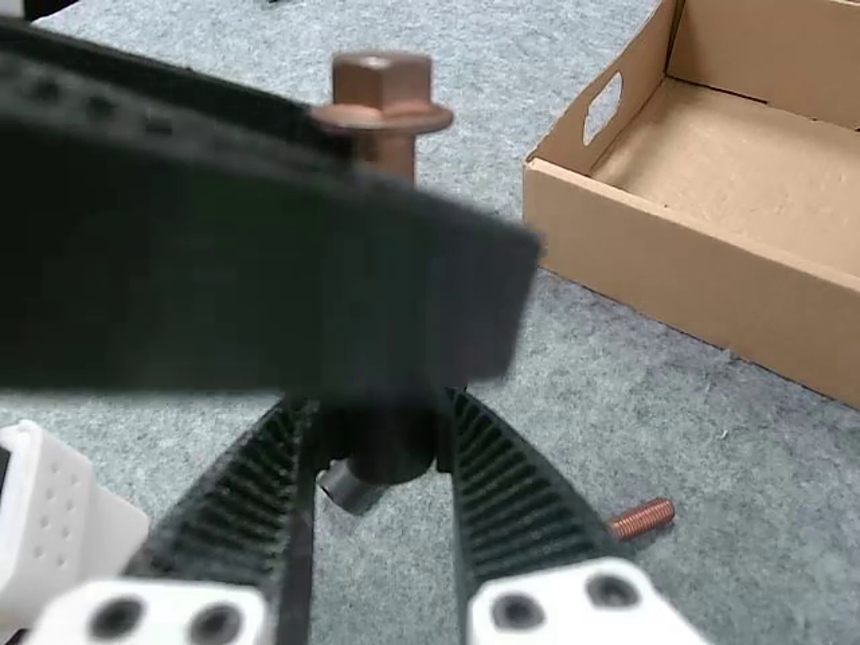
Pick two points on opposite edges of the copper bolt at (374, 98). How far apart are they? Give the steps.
Actual span ≈ 1.8 cm
Endpoints: (332, 77), (437, 129)
Span in the image = √((437 − 332)² + (129 − 77)²) = 117 px
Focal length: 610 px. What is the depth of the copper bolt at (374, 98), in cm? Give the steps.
Depth = focal length × actual span / span in the image = 610 × 1.8 / 117 = 9.4 cm
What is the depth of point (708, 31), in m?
0.36
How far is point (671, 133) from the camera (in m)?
0.36
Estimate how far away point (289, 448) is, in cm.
10.8
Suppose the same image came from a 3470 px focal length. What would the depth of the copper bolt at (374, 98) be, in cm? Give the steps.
Depth = focal length × actual span / span in the image = 3470 × 1.8 / 117 = 53.4 cm
